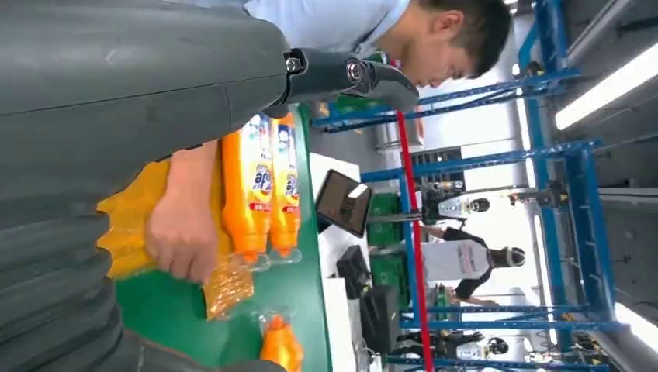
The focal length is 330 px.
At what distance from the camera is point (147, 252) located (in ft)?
1.223

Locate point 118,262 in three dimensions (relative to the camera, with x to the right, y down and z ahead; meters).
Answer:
(-0.226, 0.078, 0.345)

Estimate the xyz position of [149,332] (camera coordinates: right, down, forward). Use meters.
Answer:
(-0.213, 0.167, 0.378)

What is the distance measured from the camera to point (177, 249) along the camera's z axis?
0.375 metres

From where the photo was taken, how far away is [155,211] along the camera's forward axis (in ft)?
1.229

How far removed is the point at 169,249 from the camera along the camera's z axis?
1.218 ft

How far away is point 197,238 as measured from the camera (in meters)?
0.385

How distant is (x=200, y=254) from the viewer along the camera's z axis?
15.38 inches

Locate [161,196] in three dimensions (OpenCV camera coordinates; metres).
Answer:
(-0.211, 0.010, 0.403)

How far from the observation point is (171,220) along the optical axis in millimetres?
377

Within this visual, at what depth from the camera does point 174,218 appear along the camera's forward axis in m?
0.380

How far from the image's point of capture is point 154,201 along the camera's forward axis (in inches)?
15.51
